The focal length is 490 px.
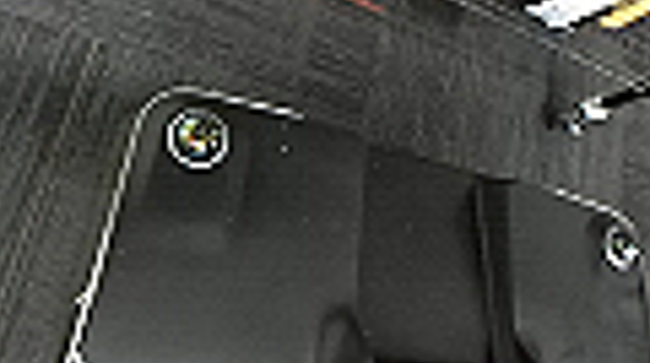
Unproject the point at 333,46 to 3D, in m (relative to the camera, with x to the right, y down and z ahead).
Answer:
(0.015, -0.233, 0.844)

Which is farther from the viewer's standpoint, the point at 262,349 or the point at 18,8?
the point at 18,8

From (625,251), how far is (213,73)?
629 millimetres

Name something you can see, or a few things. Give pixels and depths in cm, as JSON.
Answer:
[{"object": "floor", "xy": [13, 100], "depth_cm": 65.4}]

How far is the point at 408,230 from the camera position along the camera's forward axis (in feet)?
1.80

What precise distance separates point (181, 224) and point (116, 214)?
0.05m

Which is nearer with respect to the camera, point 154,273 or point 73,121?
point 154,273

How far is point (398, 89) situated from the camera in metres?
0.88

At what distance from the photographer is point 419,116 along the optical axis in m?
0.89

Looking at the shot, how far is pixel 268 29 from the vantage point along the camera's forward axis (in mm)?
805

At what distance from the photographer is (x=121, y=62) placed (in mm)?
711

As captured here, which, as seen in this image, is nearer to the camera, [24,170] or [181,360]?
[181,360]

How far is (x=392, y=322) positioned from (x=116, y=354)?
0.26m

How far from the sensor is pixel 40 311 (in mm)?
620

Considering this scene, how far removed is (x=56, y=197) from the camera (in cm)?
65.1

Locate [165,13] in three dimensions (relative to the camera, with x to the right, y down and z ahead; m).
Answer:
(-0.241, -0.254, 0.747)

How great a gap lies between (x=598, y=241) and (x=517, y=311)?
0.577 ft

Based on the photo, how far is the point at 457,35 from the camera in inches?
37.46
